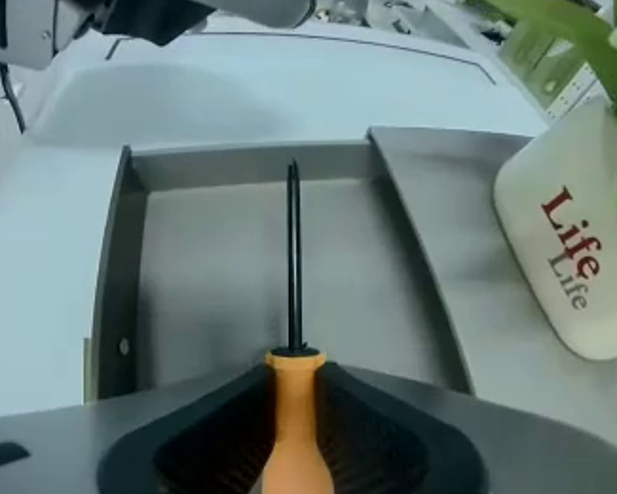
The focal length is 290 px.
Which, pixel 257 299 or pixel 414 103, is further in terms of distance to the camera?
pixel 414 103

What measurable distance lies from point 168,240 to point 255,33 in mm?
285

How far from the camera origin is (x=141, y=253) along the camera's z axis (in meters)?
0.146

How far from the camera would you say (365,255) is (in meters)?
0.169

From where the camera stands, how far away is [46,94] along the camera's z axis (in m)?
0.193

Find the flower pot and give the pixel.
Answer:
(600, 244)

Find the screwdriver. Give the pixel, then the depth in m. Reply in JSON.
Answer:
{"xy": [297, 464], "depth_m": 0.103}

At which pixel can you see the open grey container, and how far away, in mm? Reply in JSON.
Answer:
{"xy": [200, 284], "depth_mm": 145}

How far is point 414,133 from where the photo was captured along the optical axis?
0.533 feet

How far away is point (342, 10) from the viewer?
1.845m

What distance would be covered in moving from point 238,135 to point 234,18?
0.231 metres

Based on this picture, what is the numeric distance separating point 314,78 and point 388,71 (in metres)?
0.100

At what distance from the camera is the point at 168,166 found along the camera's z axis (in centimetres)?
14.8

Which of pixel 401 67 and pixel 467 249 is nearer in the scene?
pixel 467 249

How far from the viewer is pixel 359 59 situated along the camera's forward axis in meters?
0.291

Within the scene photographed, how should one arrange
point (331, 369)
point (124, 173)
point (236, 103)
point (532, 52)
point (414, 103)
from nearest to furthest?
point (331, 369) → point (124, 173) → point (236, 103) → point (414, 103) → point (532, 52)

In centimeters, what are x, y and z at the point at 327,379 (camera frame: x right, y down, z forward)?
(0.7, 4.6, 9.7)

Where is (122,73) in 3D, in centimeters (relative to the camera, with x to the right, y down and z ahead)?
(-18.1, -16.7, 21.9)

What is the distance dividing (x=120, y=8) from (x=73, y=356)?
19.2 centimetres

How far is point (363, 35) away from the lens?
32.7cm
